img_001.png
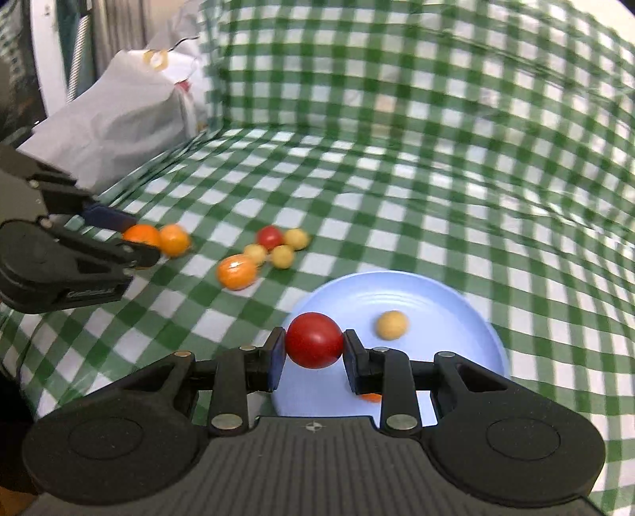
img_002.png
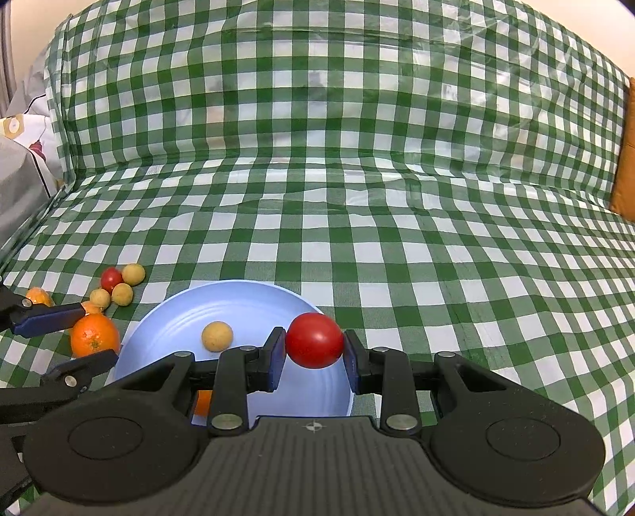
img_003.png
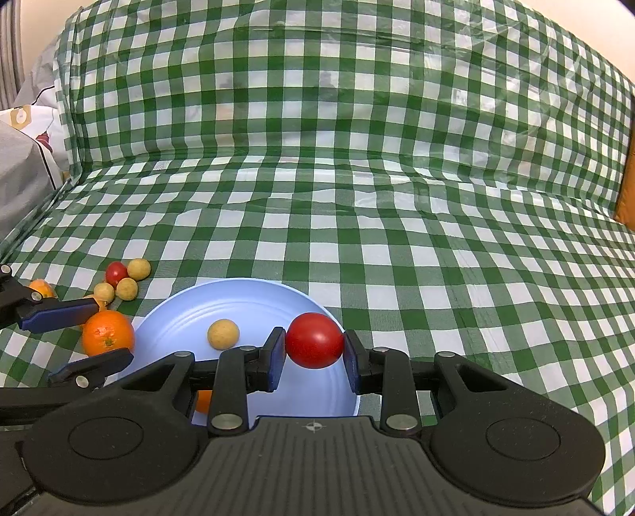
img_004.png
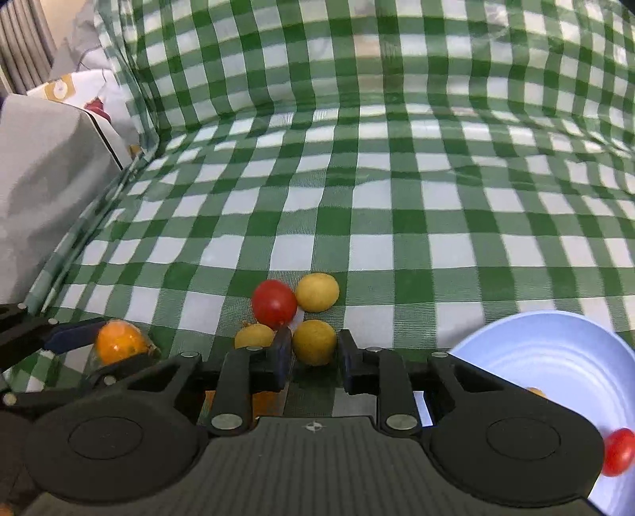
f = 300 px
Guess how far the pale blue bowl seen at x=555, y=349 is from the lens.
approx. 13.7 centimeters
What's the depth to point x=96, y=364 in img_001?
approx. 22.8 centimeters
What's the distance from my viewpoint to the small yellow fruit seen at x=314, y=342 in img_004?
approx. 14.0 centimeters
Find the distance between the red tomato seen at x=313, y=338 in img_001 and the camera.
approx. 13.6 centimeters
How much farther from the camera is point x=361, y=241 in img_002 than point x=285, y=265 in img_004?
13.8 centimeters
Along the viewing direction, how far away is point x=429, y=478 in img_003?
approx. 3.9 centimeters
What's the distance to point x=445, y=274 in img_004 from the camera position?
approx. 19.8 centimeters
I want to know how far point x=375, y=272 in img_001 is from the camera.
approx. 30.1 centimeters
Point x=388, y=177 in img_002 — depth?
approx. 47.0 centimeters
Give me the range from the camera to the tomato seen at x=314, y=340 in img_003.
approx. 13.6 centimeters
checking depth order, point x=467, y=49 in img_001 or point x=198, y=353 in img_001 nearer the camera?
point x=198, y=353 in img_001
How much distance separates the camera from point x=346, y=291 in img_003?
approx. 31.7 centimeters
